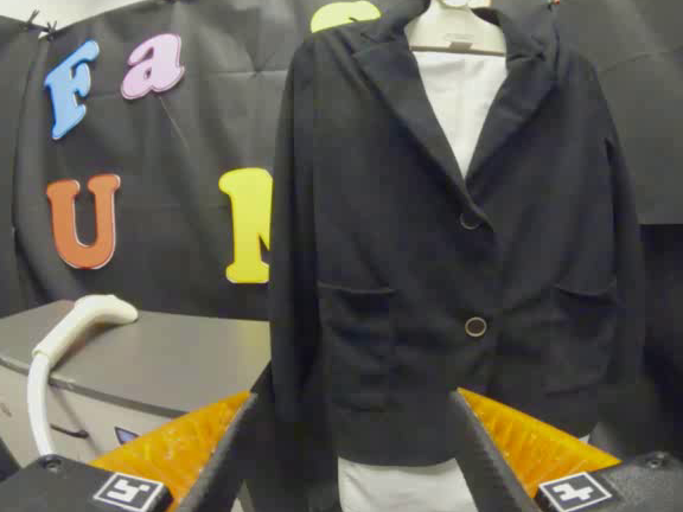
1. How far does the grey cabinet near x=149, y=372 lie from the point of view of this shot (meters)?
Close to 0.397 m.
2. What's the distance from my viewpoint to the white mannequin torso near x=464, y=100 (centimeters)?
About 39.7 cm from the camera.
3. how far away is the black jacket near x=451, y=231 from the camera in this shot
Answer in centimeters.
Estimated at 38.7 cm.
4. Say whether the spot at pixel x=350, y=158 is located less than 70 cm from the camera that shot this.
yes
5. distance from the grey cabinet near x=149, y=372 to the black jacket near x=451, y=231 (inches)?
Looks like 15.5 in.
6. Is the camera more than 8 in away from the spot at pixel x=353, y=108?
yes
